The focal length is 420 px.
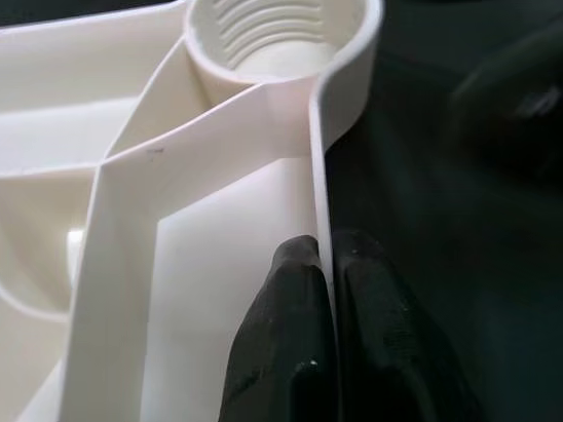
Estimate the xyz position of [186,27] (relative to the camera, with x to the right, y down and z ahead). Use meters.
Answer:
(-0.031, -0.059, 0.134)

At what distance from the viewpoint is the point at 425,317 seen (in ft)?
0.207

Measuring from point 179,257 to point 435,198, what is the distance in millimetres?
79

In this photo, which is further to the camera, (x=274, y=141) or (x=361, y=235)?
(x=274, y=141)

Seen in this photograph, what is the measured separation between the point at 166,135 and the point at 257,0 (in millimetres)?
66

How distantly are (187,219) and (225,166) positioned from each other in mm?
22

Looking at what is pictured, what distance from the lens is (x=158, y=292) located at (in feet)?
0.407

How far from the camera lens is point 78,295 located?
90mm

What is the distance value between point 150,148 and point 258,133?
1.24 inches

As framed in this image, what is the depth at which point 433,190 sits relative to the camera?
0.377ft

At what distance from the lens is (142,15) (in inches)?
4.83

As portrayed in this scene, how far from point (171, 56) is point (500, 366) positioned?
0.127 meters

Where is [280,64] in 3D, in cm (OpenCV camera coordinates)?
(0.0, -5.5, 15.5)

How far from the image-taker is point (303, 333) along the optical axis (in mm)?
61

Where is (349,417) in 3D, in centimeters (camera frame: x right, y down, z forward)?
(1.1, 3.3, 6.7)

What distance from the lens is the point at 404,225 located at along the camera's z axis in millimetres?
113

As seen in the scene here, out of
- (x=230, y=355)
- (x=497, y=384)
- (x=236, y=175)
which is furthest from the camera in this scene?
(x=236, y=175)

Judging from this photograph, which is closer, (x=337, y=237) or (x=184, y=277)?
(x=337, y=237)

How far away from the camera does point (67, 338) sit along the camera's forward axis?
0.266 ft

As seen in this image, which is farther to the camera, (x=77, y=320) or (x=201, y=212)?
(x=201, y=212)

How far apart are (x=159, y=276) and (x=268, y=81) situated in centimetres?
6.6

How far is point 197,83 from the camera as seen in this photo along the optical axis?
0.470 ft

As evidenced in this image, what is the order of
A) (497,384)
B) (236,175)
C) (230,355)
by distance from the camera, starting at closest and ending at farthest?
1. (230,355)
2. (497,384)
3. (236,175)
